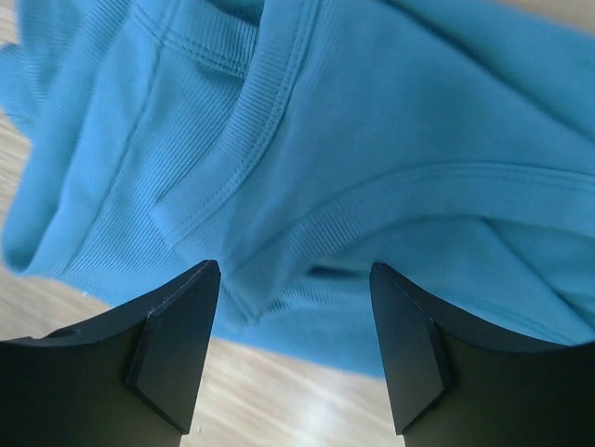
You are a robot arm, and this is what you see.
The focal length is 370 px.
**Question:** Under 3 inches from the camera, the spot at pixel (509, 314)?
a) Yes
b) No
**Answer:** b) No

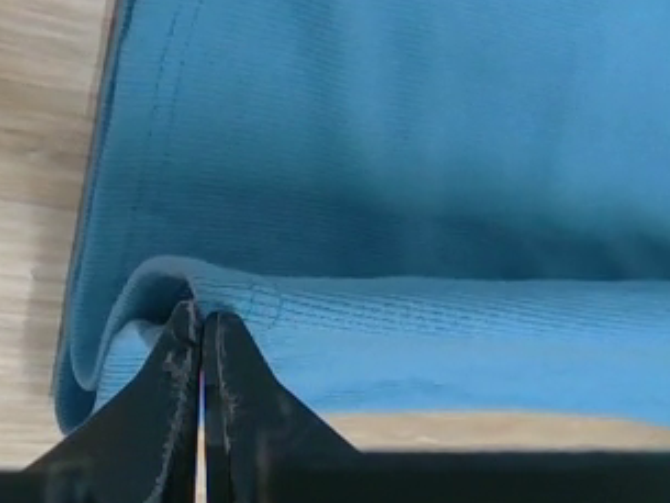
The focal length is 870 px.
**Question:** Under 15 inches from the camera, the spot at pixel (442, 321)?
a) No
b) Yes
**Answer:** b) Yes

